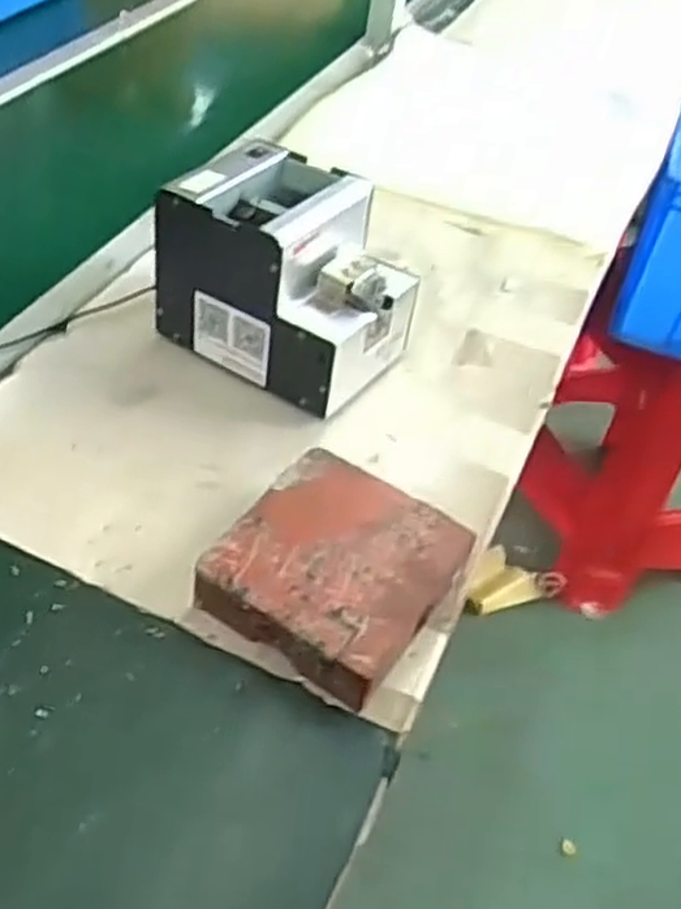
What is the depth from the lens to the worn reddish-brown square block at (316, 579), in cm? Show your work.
Edge pixels: (236, 520), (414, 638)
True span across the view ≈ 14.0 cm
Apparent span = sqrt((414 - 236)^2 + (638 - 520)^2) = 214 px
Focal length ≈ 910 px
Depth = focal length * true span / apparent span = 910 * 14.0 / 214 = 59.5 cm
